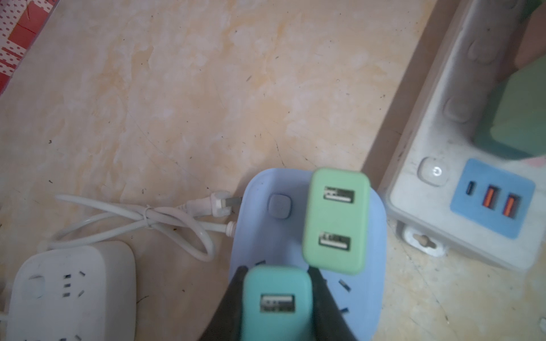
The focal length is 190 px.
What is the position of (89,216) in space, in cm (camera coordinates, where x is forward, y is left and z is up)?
(19.9, 19.6, -4.7)

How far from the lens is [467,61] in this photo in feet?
0.417

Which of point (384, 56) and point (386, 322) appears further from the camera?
point (384, 56)

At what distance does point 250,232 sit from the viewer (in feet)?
0.441

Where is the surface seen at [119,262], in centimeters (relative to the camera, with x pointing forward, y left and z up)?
(16.2, 13.4, -7.4)

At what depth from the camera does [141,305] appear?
17.0 cm

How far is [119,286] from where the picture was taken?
157 millimetres

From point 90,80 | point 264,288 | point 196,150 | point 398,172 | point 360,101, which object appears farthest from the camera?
point 90,80

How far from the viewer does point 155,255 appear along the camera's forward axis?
0.177 metres

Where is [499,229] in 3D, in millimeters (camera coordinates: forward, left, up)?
(107, -124, -32)

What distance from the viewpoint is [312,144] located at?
6.62 inches

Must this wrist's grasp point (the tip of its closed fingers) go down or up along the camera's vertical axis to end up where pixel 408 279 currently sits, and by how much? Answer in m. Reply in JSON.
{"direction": "down", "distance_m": 0.023}

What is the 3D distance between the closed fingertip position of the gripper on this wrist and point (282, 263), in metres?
0.034

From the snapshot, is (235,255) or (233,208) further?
(233,208)

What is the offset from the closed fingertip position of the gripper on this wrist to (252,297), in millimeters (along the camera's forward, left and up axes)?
(-25, 8, 7)

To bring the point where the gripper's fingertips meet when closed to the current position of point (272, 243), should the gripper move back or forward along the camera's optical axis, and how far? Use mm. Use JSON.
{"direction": "forward", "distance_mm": 36}

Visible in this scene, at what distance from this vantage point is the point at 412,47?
0.547ft

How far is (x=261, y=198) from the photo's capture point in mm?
137

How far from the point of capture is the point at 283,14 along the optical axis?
0.199 m

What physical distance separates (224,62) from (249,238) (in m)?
0.169

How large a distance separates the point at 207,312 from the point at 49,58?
0.370 meters

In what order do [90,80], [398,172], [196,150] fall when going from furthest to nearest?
[90,80] > [196,150] > [398,172]

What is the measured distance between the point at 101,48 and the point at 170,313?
302 mm

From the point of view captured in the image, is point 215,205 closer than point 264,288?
No

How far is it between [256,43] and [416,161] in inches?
7.06

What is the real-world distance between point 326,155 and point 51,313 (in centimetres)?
24.9

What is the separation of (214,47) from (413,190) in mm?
224
